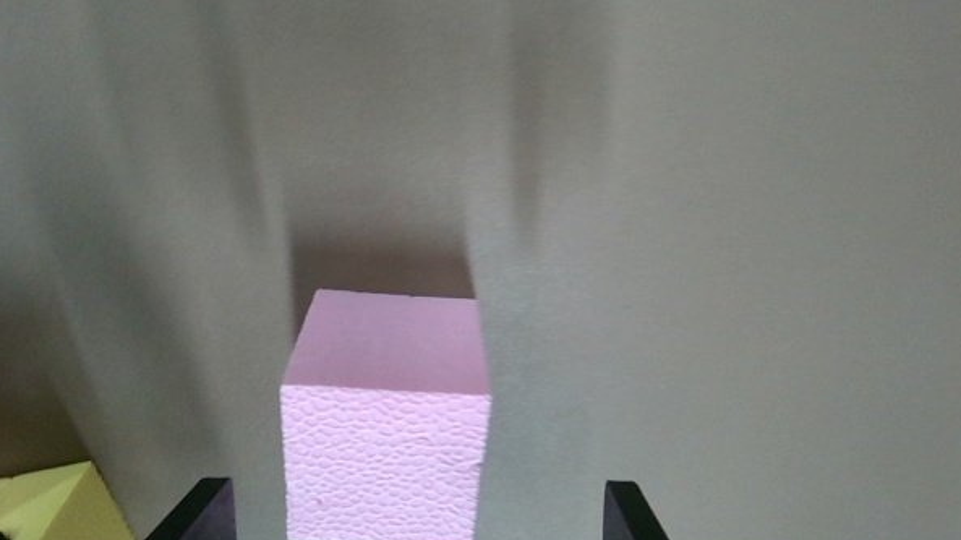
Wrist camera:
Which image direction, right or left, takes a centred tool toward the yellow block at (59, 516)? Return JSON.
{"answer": "left"}

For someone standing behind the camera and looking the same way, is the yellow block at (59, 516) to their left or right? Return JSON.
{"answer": "left"}

